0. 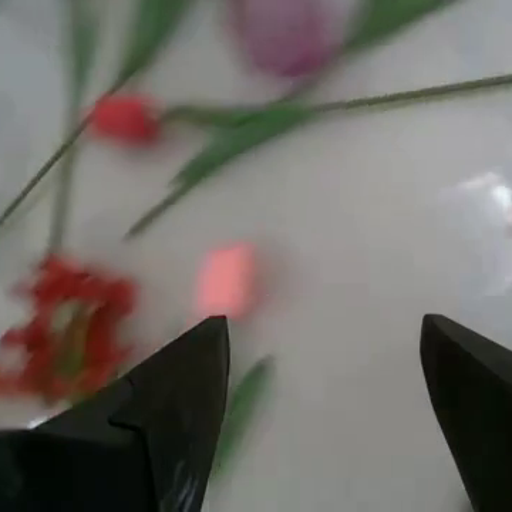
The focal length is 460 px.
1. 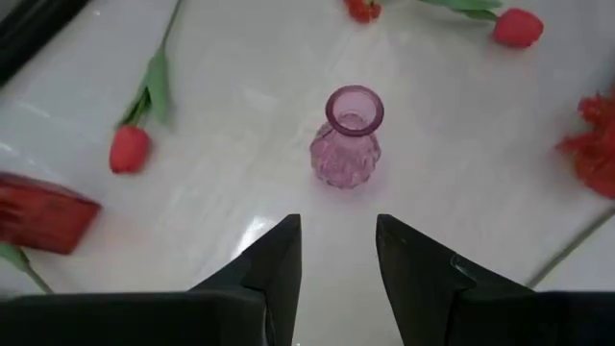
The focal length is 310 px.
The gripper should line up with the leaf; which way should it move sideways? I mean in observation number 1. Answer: Left
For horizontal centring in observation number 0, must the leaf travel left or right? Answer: Left
